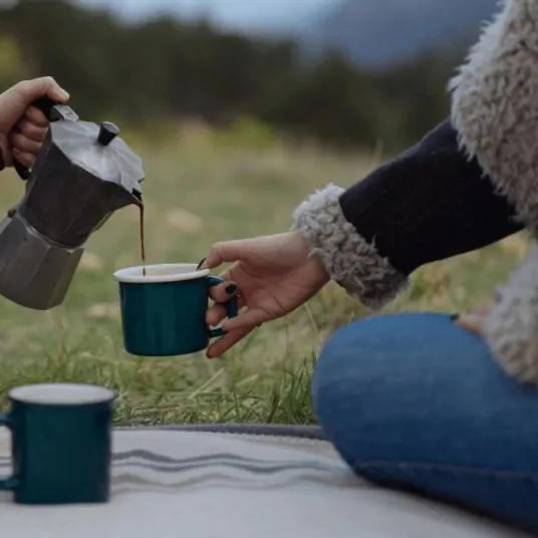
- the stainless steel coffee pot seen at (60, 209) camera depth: 1.70 m.
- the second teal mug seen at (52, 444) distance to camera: 1.54 m.
